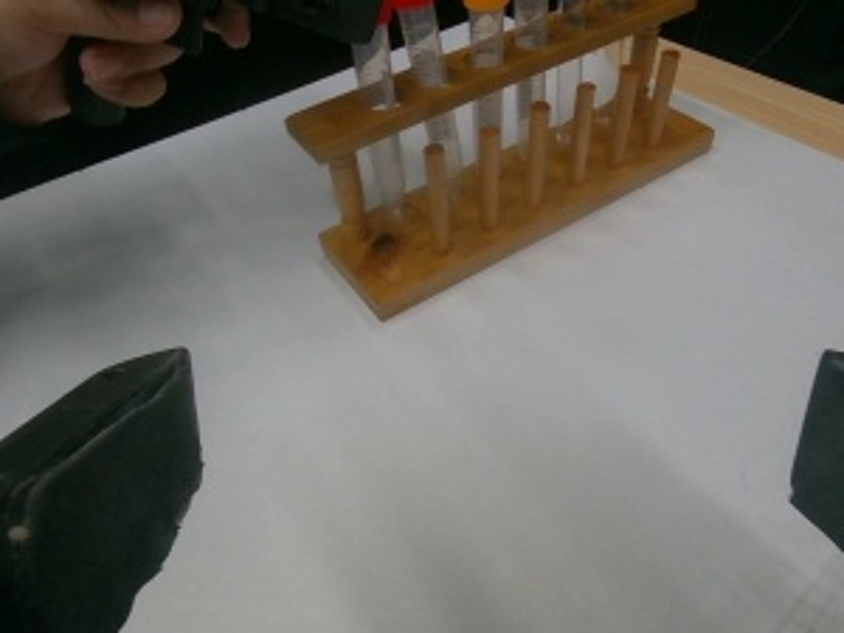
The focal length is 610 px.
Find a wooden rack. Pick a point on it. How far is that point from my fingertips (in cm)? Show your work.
Where the fingertips would meet: at (480, 372), depth ~ 11.2 cm
Wooden rack: at (400, 257), depth ~ 31.5 cm
Ahead = object depth - fingertip depth = 31.5 - 11.2 = 20.3 cm
Right of the fingertips ~ -2.5 cm
Down from the fingertips ~ -4.7 cm
Distance = sqrt(ahead**2 + right**2 + down**2) = sqrt(20.3**2 + (-2.5)**2 + (-4.7)**2) = 21.0 cm
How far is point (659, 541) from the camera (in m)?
0.222
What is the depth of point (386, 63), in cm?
26.9
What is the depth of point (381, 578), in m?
0.221
